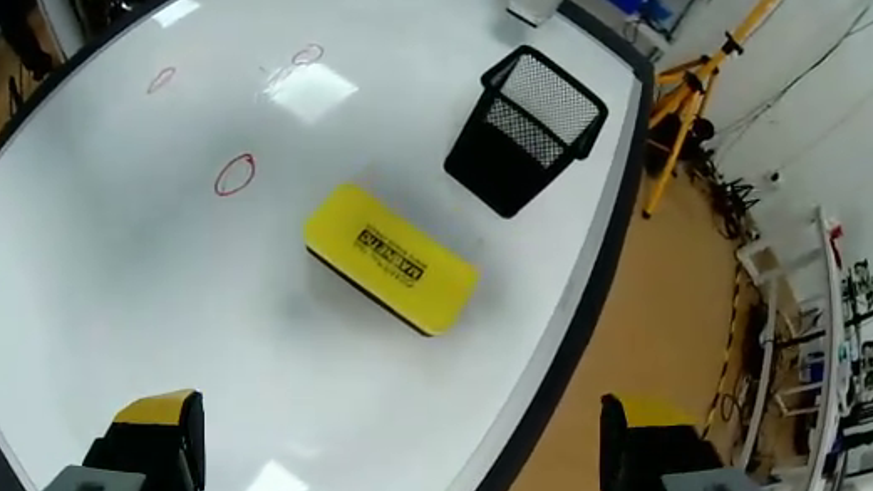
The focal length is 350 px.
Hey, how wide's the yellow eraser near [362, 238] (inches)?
From the image, the width of the yellow eraser near [362, 238] is estimated at 2.1 inches.
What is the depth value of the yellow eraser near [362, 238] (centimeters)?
The depth of the yellow eraser near [362, 238] is 21.7 centimeters.
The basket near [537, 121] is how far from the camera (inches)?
Measured from the camera, the basket near [537, 121] is 7.4 inches away.
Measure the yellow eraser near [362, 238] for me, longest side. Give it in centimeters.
The physical length of the yellow eraser near [362, 238] comes to roughly 10.9 centimeters.
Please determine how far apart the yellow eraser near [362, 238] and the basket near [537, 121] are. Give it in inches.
The yellow eraser near [362, 238] and the basket near [537, 121] sit about 5.0 inches from each other.
